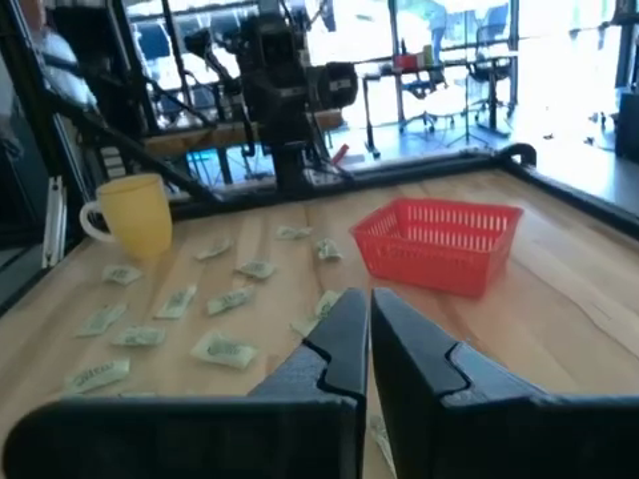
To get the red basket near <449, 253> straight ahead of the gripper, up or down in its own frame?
down

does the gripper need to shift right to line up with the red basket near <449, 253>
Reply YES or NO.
YES

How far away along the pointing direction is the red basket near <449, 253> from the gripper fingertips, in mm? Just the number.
265

